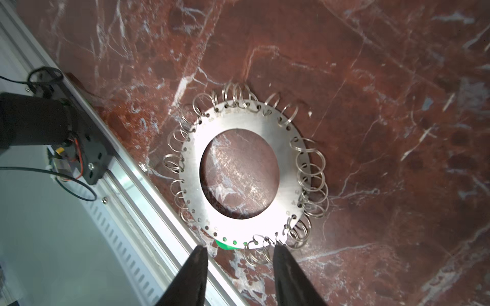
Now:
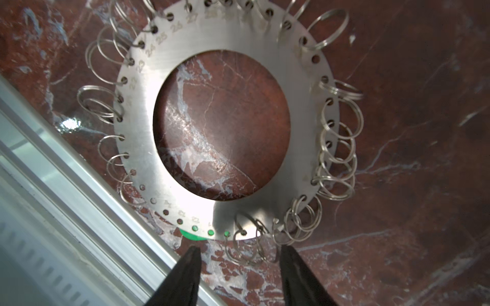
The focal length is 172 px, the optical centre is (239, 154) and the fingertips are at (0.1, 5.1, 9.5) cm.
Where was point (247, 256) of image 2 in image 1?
[262, 264]
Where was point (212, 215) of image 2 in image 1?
[235, 229]
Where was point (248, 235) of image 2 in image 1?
[259, 244]
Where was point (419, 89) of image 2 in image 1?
[363, 139]
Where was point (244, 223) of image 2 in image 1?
[255, 235]
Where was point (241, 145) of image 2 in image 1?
[250, 182]
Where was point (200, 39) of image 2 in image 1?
[224, 124]
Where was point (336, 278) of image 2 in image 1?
[335, 287]
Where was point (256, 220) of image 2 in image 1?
[263, 233]
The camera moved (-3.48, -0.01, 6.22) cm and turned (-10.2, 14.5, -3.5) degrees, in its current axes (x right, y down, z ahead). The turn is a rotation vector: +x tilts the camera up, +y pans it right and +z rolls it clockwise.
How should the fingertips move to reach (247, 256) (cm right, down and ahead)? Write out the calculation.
Match in image 1: (262, 264)
Lens distortion: small
Without the rotation = (262, 264) rotated by (10.2, -14.5, 3.5) degrees = (213, 225)
Disparity in x = 213 − 247 = -34 px
Pixels from centre = 213 − 239 = -26 px
Depth = (focal length × move right − pixels from centre × move ahead) ÷ disparity = (172 × (-3.48) − (-26) × 6.22) ÷ (-34) = (-598.56 − (-161.72)) ÷ (-34) = -436.84 ÷ (-34) = 12.8 cm
Right of the camera ≈ 0.6 cm
Down from the camera ≈ 7.0 cm
From the fingertips = (right, down, depth) − fingertips = (0.6, 7.0, 12.8) − (0.1, 5.1, 9.5) = (0.5, 1.9, 3.3) cm
Would closing now pinch that exact spot? no
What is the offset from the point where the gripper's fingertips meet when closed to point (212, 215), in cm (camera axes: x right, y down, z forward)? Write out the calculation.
Match in image 1: (235, 229)
Lens distortion: small
Without the rotation = (235, 229) rotated by (10.2, -14.5, 3.5) degrees = (188, 195)
Disparity in x = 188 − 212 = -24 px
Pixels from centre = 188 − 239 = -51 px
Depth = (focal length × move right − pixels from centre × move ahead) ÷ disparity = (172 × (-3.48) − (-51) × 6.22) ÷ (-24) = (-598.56 − (-317.22)) ÷ (-24) = -281.34 ÷ (-24) = 11.7 cm
Right of the camera ≈ -1.8 cm
Down from the camera ≈ 3.9 cm
From the fingertips = (right, down, depth) − fingertips = (-1.8, 3.9, 11.7) − (0.1, 5.1, 9.5) = (-1.9, -1.2, 2.2) cm
Would closing now pinch that exact spot? no
